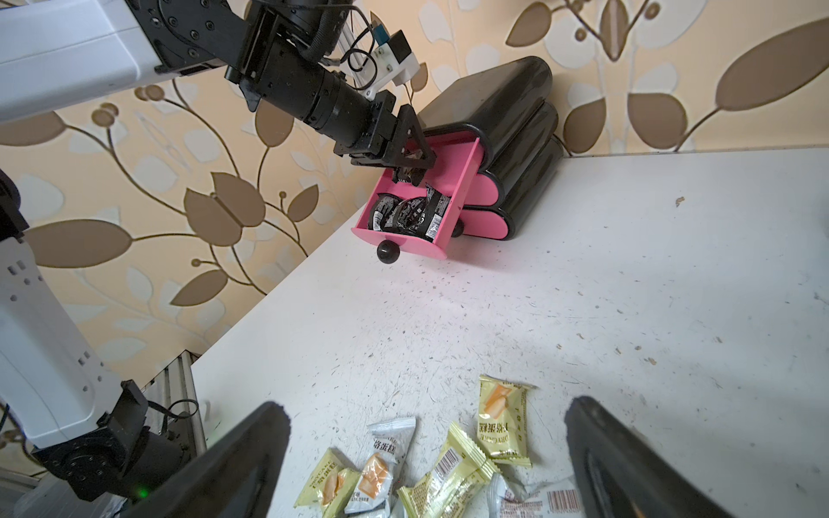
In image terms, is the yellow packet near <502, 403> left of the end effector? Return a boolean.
false
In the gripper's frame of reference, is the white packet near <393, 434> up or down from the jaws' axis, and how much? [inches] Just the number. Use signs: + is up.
-8.5
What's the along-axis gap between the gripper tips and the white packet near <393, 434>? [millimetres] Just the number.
137
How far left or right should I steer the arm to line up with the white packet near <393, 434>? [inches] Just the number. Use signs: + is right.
-1.2
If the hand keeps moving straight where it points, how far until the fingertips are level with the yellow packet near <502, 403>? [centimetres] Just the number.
12.3
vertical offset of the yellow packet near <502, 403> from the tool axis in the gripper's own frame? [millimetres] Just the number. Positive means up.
-150
